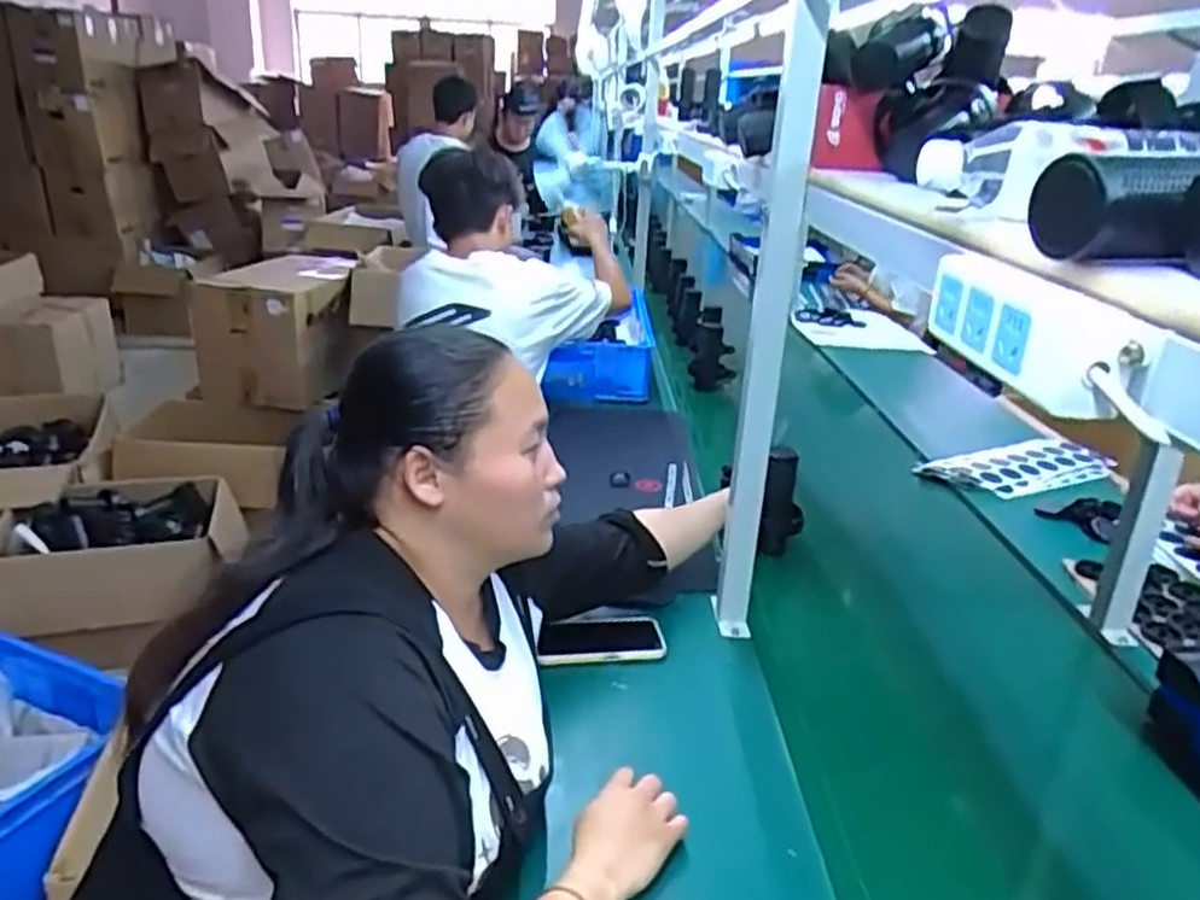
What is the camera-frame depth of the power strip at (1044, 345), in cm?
47.5
